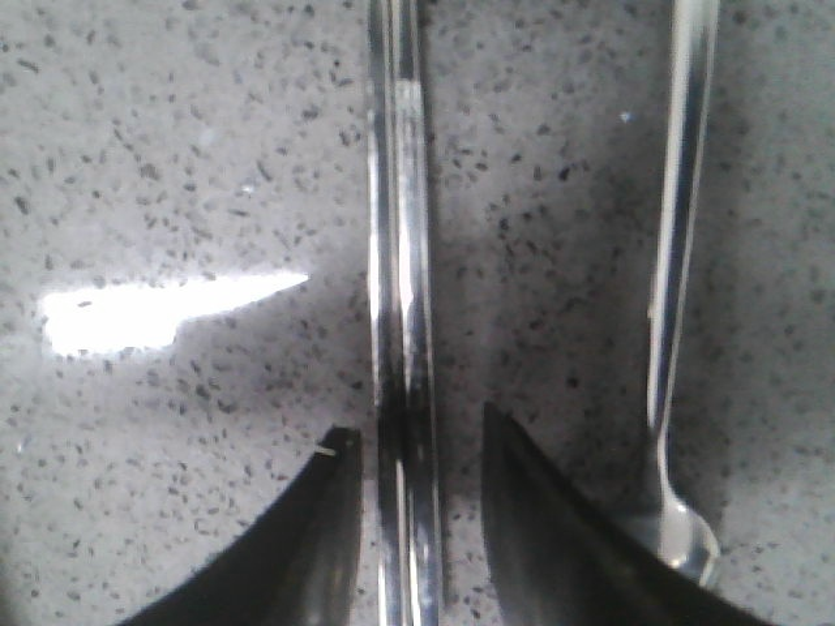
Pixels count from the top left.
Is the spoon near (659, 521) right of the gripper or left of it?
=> right
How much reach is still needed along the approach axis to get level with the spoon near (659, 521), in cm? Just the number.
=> 1.2
